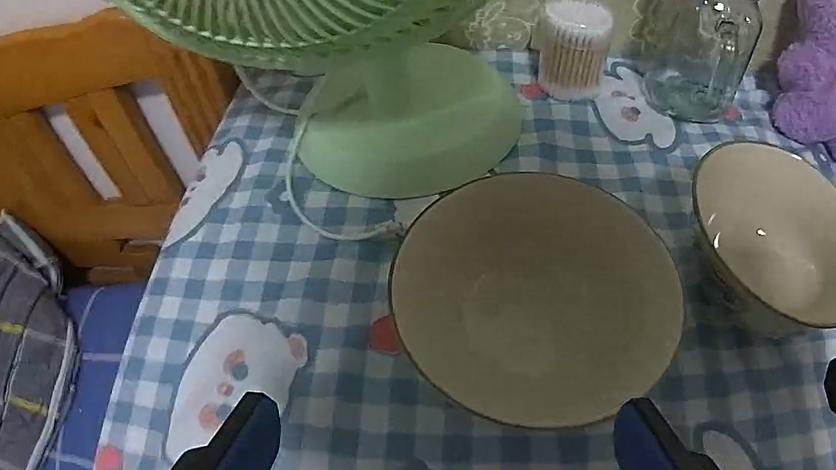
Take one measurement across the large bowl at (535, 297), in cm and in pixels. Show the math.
Real size ≈ 12.7 cm
Opposite edges: (400, 248), (673, 353)
Size in the image = sqrt((673 - 400)^2 + (353 - 248)^2) = 292 px
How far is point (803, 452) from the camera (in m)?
0.212
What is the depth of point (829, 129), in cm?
31.9
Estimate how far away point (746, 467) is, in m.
0.214
